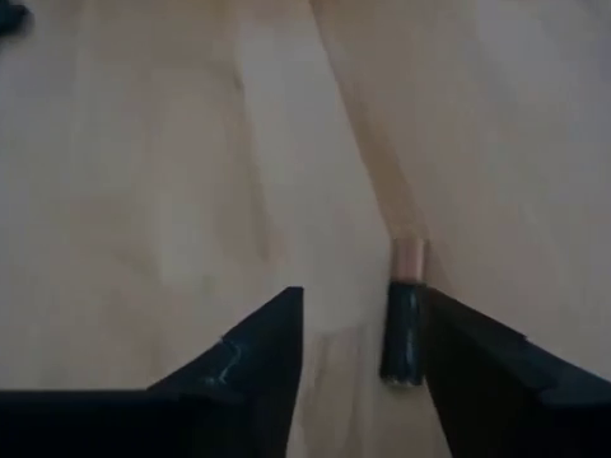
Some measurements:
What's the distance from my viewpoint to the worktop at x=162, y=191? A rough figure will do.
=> About 190 mm from the camera.
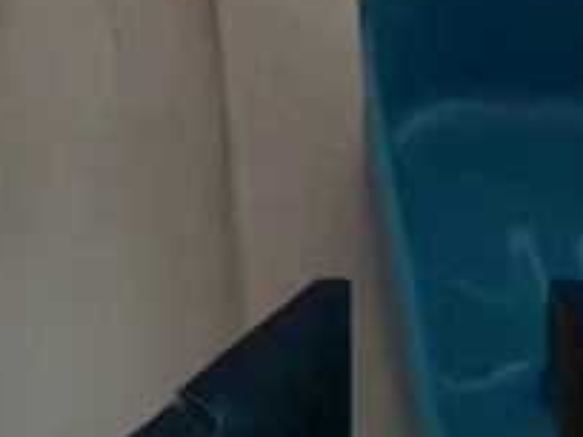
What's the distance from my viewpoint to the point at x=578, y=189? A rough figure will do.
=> About 260 mm from the camera.
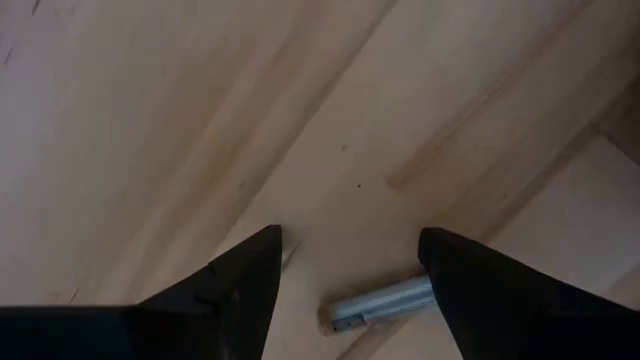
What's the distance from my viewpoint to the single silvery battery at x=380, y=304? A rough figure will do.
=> About 101 mm from the camera.
